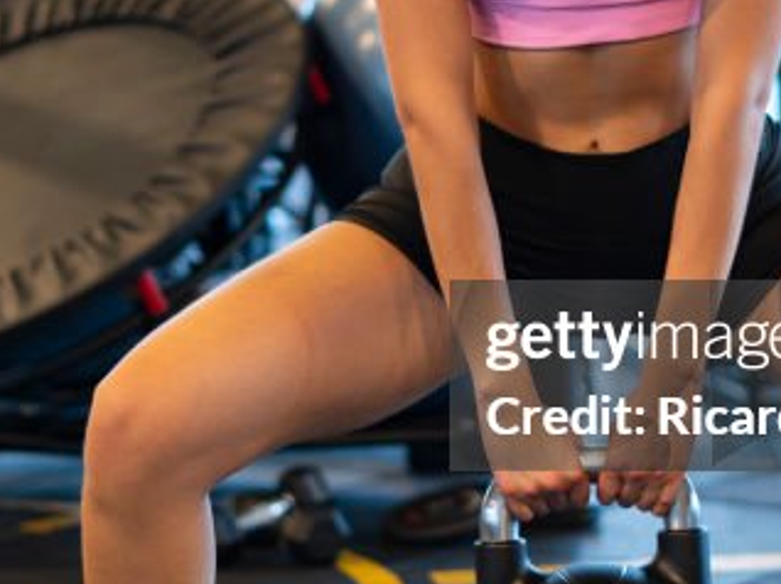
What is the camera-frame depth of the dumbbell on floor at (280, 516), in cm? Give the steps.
Edges: (214, 523), (346, 524)
Physical size across the view ≈ 17.5 cm
Apparent size = √((346 - 214)² + (524 - 523)²) = 132 px
Focal length ≈ 2780 px
Depth = focal length × physical size / apparent size = 2780 × 17.5 / 132 = 368.6 cm
